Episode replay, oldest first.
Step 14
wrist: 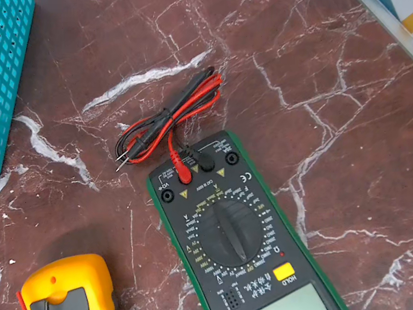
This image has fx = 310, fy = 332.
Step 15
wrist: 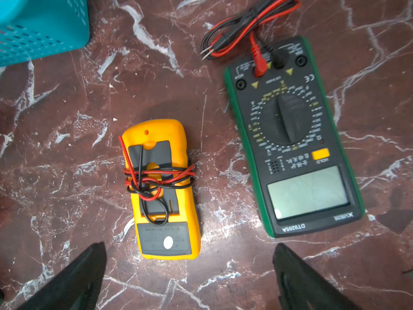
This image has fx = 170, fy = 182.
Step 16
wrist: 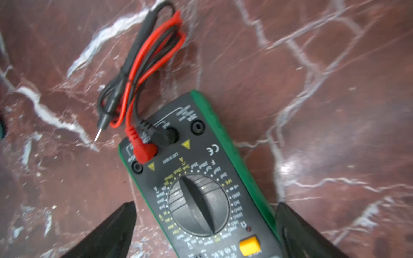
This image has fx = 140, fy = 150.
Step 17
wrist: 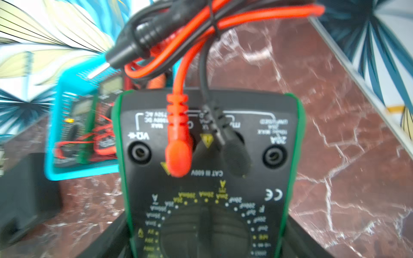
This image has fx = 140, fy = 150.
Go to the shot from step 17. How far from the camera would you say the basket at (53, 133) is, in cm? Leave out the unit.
35.4
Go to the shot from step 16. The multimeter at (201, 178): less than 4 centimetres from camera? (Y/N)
N
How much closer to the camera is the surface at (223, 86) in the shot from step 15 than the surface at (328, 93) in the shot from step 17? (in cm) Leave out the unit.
9.5
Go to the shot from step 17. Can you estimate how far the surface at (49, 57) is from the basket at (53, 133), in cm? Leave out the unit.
21.6
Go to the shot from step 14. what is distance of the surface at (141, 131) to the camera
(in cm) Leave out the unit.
27.3
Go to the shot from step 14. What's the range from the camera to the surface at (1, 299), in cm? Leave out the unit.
24.3
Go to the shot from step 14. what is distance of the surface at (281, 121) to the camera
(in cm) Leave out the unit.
27.9
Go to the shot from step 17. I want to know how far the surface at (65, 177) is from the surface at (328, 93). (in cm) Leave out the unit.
58.1
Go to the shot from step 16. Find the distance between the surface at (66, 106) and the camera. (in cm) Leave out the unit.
14.8
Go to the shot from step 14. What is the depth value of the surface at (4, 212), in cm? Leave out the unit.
26.0
